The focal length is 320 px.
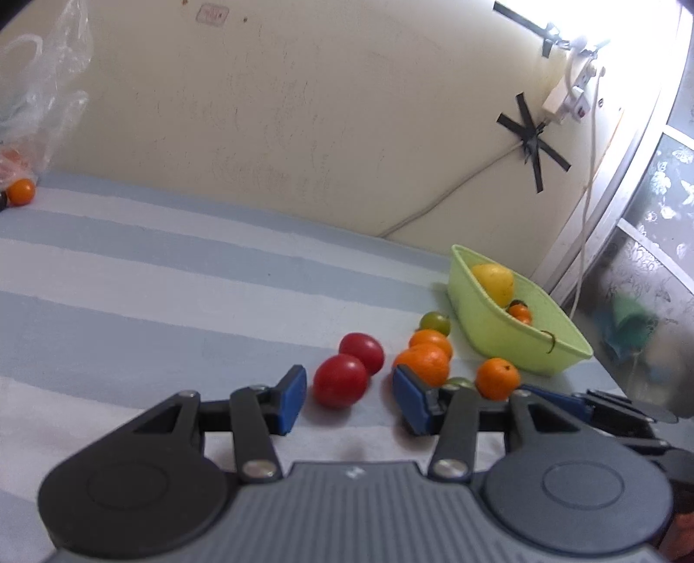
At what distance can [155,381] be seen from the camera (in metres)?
0.14

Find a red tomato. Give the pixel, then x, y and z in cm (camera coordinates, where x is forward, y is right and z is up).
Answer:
(341, 380), at (17.0, -0.7, -4.3)

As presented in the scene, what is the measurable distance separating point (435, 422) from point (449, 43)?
0.46 meters

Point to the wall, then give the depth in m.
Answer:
(347, 123), 0.369 m

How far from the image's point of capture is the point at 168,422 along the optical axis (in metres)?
0.08

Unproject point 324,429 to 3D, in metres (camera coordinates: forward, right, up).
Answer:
(0.169, -0.016, -0.072)

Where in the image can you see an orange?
[21,191]

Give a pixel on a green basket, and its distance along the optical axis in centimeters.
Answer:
(490, 321), 28.7 centimeters

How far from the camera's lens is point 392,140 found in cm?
40.3

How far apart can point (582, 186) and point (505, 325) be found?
0.56 m

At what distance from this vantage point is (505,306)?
359 mm

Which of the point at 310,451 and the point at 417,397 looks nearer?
the point at 417,397

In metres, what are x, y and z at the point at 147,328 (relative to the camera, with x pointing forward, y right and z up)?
(0.167, -0.126, -0.017)

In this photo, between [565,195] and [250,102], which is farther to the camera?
[565,195]

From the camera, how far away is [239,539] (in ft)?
0.13

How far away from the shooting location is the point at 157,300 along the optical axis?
189 millimetres

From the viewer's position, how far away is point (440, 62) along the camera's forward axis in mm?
339

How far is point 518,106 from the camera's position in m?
0.41

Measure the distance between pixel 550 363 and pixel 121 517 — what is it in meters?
0.38

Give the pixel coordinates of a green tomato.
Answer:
(435,321)

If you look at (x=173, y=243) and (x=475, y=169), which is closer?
(x=173, y=243)

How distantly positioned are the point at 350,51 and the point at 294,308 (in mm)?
317

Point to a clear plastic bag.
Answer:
(39,100)
